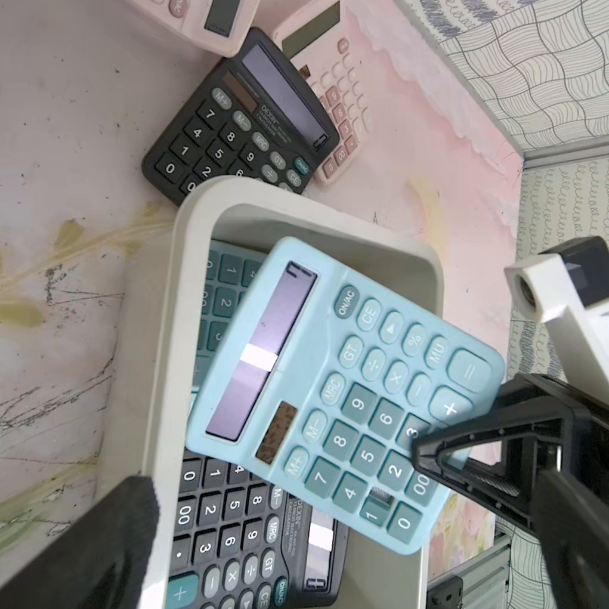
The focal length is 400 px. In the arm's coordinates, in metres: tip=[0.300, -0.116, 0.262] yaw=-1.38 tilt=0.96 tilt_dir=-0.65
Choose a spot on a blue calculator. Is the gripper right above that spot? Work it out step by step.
Blue calculator: at (339, 372)
Going straight down, the gripper lands at: (168, 422)
Offset right in the image ≈ 0.088 m
Offset up in the image ≈ 0.011 m
Image right, in the arm's axes = (cos(yaw), sin(yaw)) = (cos(-1.38), sin(-1.38)) = (0.190, -0.982)
Image up, in the arm's axes = (-sin(yaw), cos(yaw)) = (0.982, 0.190)
Move = offset right · image right + offset up · image up = 0.088 · (0.190, -0.982) + 0.011 · (0.982, 0.190) = (0.028, -0.084) m
New position = tip + move = (0.300, -0.116) + (0.028, -0.084) = (0.328, -0.200) m
Distance to move = √(0.028² + (-0.084)²) = 0.089 m
Lined up (within 0.02 m)? 0.089 ≥ 0.02, so no
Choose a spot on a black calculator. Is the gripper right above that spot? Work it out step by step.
Black calculator: at (252, 126)
Going straight down, the gripper lands at: (168, 422)
Offset right in the image ≈ 0.110 m
Offset up in the image ≈ 0.189 m
Image right, in the arm's axes = (cos(yaw), sin(yaw)) = (cos(-1.38), sin(-1.38)) = (0.190, -0.982)
Image up, in the arm's axes = (-sin(yaw), cos(yaw)) = (0.982, 0.190)
Move = offset right · image right + offset up · image up = 0.110 · (0.190, -0.982) + 0.189 · (0.982, 0.190) = (0.206, -0.072) m
New position = tip + move = (0.300, -0.116) + (0.206, -0.072) = (0.506, -0.188) m
Distance to move = √(0.206² + (-0.072)²) = 0.218 m
Lined up (within 0.02 m)? 0.218 ≥ 0.02, so no
